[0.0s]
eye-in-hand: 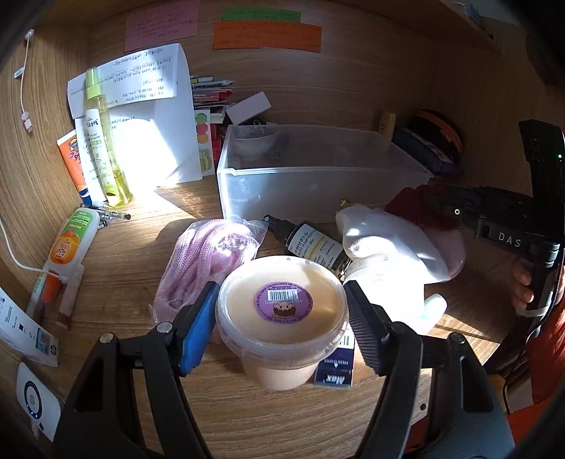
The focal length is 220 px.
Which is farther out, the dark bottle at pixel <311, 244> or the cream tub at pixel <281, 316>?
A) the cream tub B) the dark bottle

B) the dark bottle

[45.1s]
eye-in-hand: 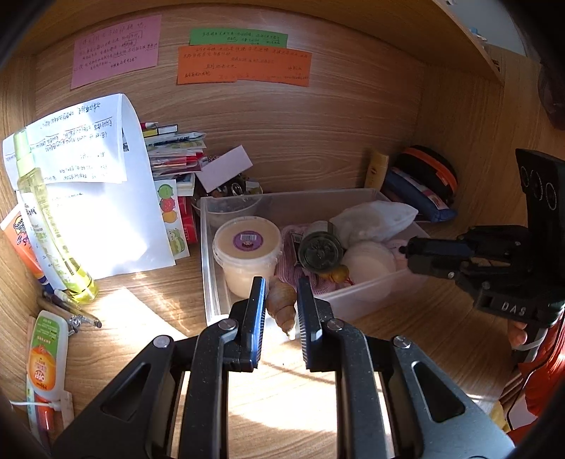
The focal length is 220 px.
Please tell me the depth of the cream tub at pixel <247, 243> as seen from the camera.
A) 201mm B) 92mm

A) 201mm

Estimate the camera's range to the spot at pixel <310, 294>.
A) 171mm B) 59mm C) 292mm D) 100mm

D) 100mm

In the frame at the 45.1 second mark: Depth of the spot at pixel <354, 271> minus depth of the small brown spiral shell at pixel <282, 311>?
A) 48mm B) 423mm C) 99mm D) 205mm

C) 99mm

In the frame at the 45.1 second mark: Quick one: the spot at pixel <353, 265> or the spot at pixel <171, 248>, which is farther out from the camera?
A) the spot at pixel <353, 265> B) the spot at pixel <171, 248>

B) the spot at pixel <171, 248>

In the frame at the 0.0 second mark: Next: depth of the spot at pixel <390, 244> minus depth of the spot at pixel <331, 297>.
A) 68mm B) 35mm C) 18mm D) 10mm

B) 35mm

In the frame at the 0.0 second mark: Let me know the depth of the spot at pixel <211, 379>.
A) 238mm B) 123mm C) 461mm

B) 123mm

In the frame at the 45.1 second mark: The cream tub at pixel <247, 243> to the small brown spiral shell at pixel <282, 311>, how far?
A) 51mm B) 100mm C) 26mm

B) 100mm

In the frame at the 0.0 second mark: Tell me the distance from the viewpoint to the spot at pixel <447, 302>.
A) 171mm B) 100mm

A) 171mm

